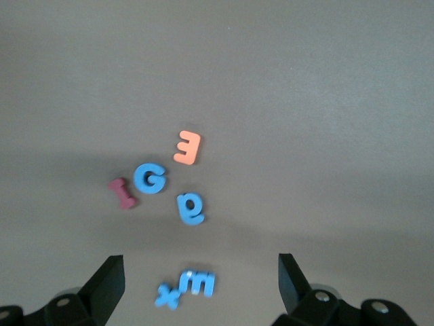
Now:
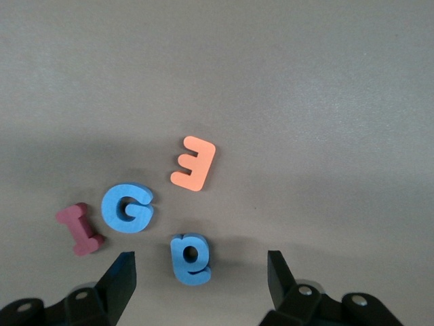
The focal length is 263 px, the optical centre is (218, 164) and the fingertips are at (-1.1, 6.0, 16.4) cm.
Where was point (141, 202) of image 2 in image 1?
[157, 173]
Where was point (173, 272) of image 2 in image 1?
[180, 216]
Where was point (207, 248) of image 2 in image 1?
[200, 201]
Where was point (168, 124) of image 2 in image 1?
[169, 122]
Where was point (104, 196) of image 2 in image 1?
[135, 172]
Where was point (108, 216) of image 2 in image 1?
[138, 184]
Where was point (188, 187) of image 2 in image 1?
[185, 163]
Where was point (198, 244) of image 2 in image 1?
[194, 198]
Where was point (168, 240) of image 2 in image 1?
[175, 196]
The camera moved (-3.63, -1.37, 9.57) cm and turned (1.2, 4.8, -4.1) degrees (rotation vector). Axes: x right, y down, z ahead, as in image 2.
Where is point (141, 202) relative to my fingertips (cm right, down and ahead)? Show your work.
Match in image 1: (157, 173)
Lens distortion: small
Corrected for the turn = (157, 173) rotated by (-1.2, -4.8, 4.1) degrees = (133, 174)
Parallax in y = 174 - 202 = -28 px
Pixels from centre = 174 - 164 = 10 px
Depth = (focal length × move down - pixels from centre × move ahead) / parallax = (263 × (-1.37) - 10 × 9.57) / (-28) = (-360.31 - 95.7) / (-28) = -456.01 / (-28) = 16.3 cm
Right of the camera = (x - centre x) × depth / focal length = (141 - 218) × 16.3 / 263 = -4.8 cm
Down from the camera = (y - centre y) × depth / focal length = (202 - 164) × 16.3 / 263 = 2.4 cm
From the fingertips = (right, down, depth) - fingertips = (-4.8, 2.4, 16.3) - (-1.1, 6.0, 16.4) = (-3.7, -3.6, -0.1) cm
Between the fingers? no
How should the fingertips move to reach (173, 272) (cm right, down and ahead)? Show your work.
Match in image 1: (180, 216)
Lens distortion: small
Corrected for the turn = (180, 216) rotated by (-1.2, -4.8, 4.1) degrees = (153, 219)
Parallax in y = 219 - 272 = -53 px
Pixels from centre = 219 - 164 = 55 px
Depth = (focal length × move down - pixels from centre × move ahead) / parallax = (263 × (-1.37) - 55 × 9.57) / (-53) = (-360.31 - 526.35) / (-53) = -886.66 / (-53) = 16.7 cm
Right of the camera = (x - centre x) × depth / focal length = (173 - 218) × 16.7 / 263 = -2.9 cm
Down from the camera = (y - centre y) × depth / focal length = (272 - 164) × 16.7 / 263 = 6.9 cm
From the fingertips = (right, down, depth) - fingertips = (-2.9, 6.9, 16.7) - (-1.1, 6.0, 16.4) = (-1.8, 0.9, 0.3) cm
Between the fingers? yes
